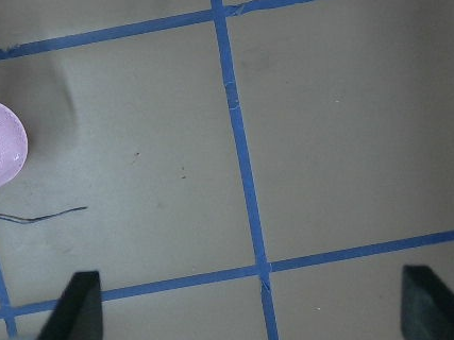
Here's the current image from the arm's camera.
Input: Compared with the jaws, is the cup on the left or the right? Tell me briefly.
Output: Relative to the gripper, the cup is on the left.
